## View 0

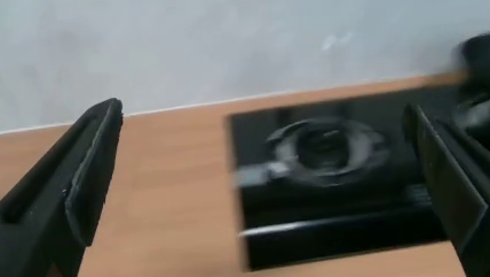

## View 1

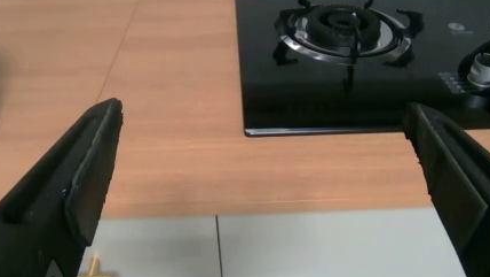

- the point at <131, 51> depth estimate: 53.8 cm
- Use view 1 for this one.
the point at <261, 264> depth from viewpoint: 49.8 cm
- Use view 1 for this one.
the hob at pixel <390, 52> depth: 53.1 cm
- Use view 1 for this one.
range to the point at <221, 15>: 60.8 cm
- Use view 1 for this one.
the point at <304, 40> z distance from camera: 54.7 cm
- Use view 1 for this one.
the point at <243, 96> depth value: 45.8 cm
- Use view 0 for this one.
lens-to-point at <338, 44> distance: 86.9 cm
